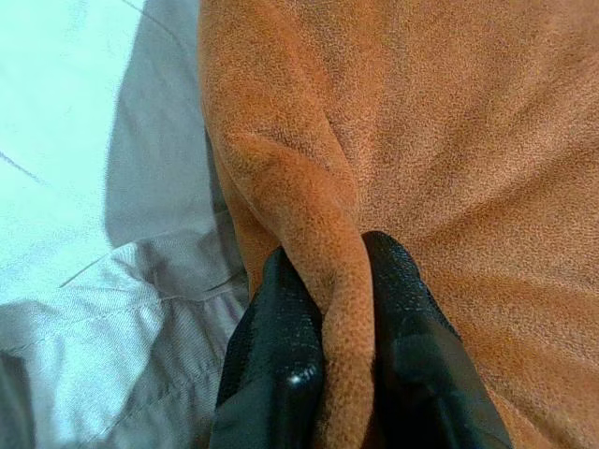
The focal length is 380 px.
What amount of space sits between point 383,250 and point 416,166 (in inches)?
1.69

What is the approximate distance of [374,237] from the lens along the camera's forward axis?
0.074 meters

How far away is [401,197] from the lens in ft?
0.338

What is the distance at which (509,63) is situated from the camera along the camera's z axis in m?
0.108

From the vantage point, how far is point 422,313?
0.060 metres

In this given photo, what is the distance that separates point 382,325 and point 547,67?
3.86 inches

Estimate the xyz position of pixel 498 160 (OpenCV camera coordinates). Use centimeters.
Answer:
(5.4, -1.8, 10.5)

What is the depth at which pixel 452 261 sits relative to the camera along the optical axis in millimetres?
99

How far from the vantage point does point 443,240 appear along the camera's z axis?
101 millimetres

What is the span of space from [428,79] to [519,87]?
0.027 metres

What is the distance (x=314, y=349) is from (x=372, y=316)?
0.44 inches

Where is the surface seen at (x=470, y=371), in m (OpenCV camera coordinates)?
(0.025, 0.022, 0.057)

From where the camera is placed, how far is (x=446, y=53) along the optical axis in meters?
0.107

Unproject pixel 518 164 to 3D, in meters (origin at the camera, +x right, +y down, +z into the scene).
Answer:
(0.060, -0.017, 0.105)

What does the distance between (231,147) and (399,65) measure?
2.16 inches

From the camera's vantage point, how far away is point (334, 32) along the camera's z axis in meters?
0.102

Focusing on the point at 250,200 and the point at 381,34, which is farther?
the point at 381,34

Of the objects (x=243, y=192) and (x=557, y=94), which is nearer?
(x=243, y=192)

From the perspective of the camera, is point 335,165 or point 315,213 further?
point 335,165

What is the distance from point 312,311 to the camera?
0.208ft

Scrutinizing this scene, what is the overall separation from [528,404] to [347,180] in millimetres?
68
